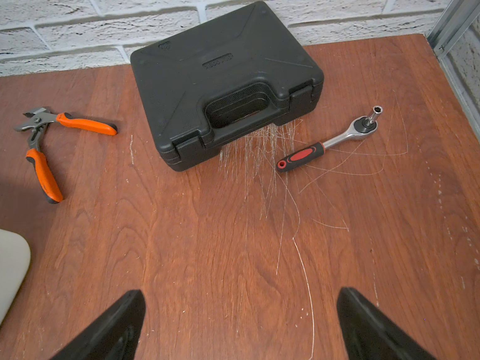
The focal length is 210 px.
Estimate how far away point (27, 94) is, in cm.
40.7
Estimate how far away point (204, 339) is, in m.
0.227
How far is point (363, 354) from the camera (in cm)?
7.5
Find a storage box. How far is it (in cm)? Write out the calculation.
Position in the image: (230, 78)
Edge pixels: (146, 115), (305, 51)
Apparent span = sqrt((305 - 146)^2 + (115 - 51)^2) = 171 px
Real span ≈ 23.0 cm
Distance = focal length * real span / apparent span = 210 * 23.0 / 171 = 28.2 cm
